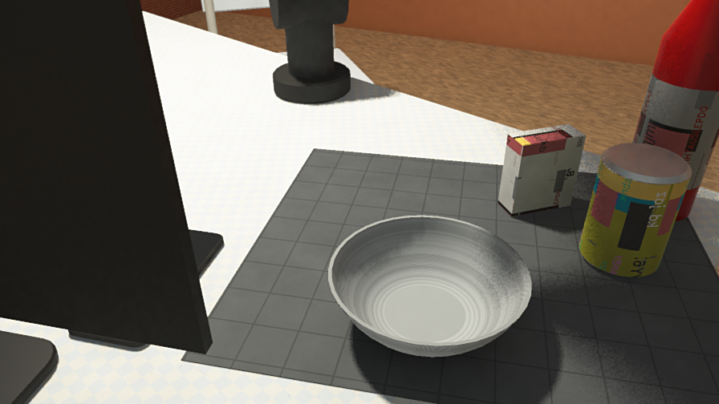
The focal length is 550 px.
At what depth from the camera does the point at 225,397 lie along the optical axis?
414mm

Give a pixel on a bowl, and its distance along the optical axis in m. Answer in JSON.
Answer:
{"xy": [429, 284], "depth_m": 0.513}

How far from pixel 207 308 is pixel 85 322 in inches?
8.49

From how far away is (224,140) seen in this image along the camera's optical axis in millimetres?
788

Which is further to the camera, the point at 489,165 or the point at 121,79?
the point at 489,165

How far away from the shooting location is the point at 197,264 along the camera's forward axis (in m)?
0.54

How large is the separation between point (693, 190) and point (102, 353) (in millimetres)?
597

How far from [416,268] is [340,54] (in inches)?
55.27

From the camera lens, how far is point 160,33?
1271 millimetres

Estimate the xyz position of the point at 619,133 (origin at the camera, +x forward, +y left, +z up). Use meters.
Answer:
(2.349, -1.107, 0.292)

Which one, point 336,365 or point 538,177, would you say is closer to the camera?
point 336,365

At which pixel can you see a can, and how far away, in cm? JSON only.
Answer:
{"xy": [633, 208], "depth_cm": 48.2}

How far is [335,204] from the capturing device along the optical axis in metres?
0.64

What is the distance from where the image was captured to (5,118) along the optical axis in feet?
0.73

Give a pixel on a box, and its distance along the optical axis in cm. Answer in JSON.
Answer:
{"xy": [540, 169], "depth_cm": 58.9}

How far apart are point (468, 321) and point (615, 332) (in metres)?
0.12

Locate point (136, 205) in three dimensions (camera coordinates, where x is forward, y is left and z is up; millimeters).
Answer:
(233, 94, -2)

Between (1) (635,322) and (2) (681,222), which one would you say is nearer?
(1) (635,322)

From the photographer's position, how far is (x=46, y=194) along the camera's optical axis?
24.1 centimetres

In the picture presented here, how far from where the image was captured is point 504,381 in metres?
0.42
